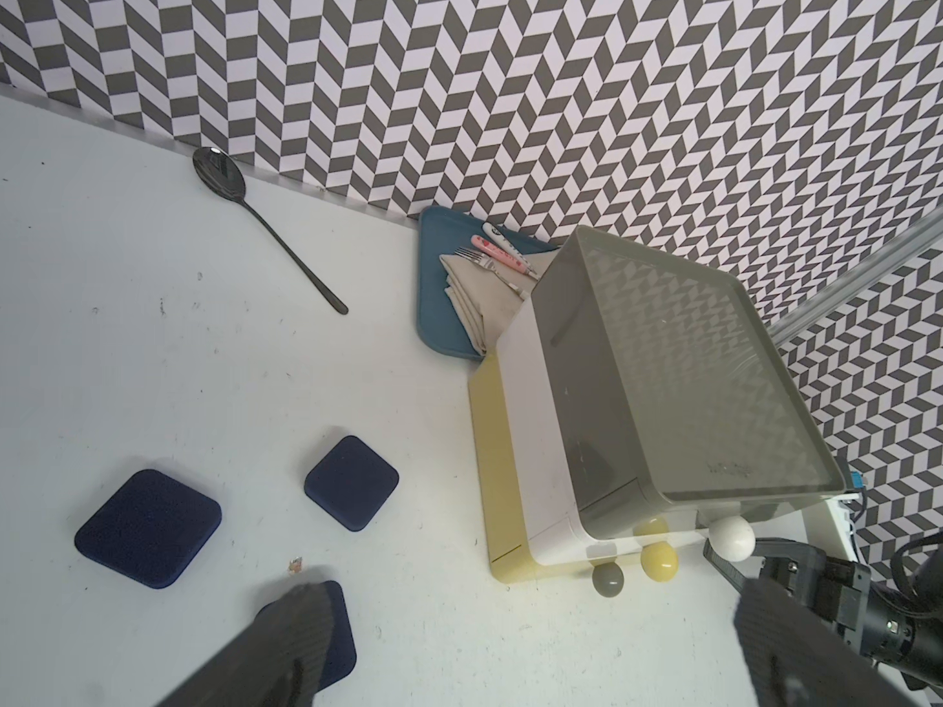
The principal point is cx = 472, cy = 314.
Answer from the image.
<question>In centimetres, how far is the grey top tier from the fingertips along x, y and z, given camera axes x right, y down, z forward? Positive values mean it lies in that axis's positive direction from the fingertips.</question>
<answer>11.5, -0.1, 19.0</answer>
